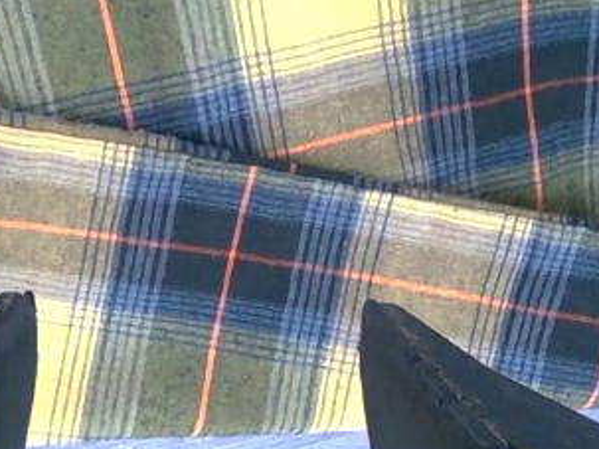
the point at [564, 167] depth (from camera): 312 mm
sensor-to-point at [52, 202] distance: 259 mm
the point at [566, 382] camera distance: 310 mm
